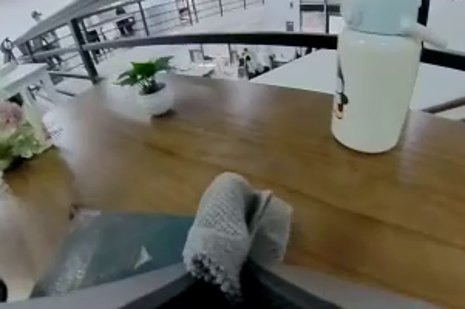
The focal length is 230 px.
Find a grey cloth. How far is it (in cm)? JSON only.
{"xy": [240, 223], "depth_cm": 10.3}
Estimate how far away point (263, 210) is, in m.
0.12
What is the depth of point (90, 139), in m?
0.37
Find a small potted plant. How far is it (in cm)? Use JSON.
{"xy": [153, 91], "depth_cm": 38.2}
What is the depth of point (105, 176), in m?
0.28
